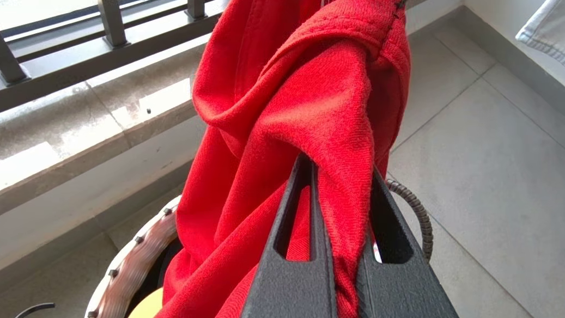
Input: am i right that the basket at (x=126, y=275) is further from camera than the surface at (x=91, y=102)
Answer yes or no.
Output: No.
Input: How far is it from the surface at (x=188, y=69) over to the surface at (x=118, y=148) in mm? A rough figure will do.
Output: 167 millimetres.
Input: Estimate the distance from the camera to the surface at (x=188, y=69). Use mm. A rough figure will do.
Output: 586 millimetres.
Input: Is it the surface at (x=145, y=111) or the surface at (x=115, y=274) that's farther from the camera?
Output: The surface at (x=145, y=111).
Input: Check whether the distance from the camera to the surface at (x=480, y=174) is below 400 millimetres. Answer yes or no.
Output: No.
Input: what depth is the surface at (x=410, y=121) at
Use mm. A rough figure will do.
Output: 1048 millimetres.
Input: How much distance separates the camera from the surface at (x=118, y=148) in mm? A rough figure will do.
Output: 520 millimetres.
